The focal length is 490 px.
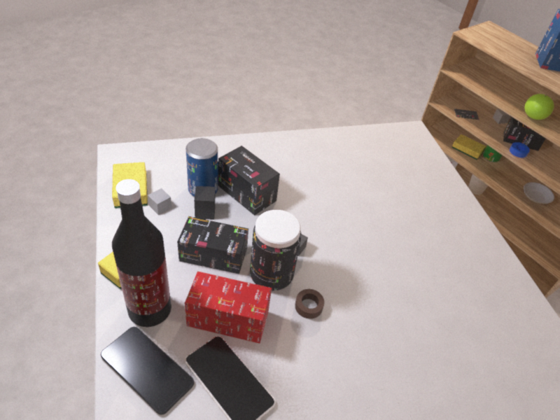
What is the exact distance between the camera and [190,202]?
1.068m

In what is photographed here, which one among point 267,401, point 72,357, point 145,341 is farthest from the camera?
point 72,357

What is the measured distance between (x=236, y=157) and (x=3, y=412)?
1009 millimetres

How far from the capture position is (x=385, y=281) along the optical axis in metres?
0.972

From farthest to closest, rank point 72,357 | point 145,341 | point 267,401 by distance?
point 72,357 → point 145,341 → point 267,401

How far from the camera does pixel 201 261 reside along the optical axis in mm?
943

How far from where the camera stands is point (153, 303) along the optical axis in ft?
2.658

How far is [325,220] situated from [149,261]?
44.9 centimetres

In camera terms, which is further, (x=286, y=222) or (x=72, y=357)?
(x=72, y=357)

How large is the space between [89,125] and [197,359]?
1743 millimetres

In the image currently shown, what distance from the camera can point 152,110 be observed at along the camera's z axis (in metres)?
2.381

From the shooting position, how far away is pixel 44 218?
1.861m

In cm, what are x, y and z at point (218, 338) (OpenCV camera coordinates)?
(-10.5, 22.0, 84.4)

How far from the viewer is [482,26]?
5.694 feet

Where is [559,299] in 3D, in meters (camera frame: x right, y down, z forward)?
(1.034, 0.333, 1.825)

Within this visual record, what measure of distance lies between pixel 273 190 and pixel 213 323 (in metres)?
0.335

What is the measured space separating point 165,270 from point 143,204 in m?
0.294

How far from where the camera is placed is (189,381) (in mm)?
787

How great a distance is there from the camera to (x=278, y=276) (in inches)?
35.17

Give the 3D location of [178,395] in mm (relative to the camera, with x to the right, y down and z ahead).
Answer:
(-158, 290, 771)

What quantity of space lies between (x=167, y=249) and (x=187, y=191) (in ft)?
0.546

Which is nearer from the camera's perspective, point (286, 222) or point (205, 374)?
point (205, 374)

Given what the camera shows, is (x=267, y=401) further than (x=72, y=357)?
No
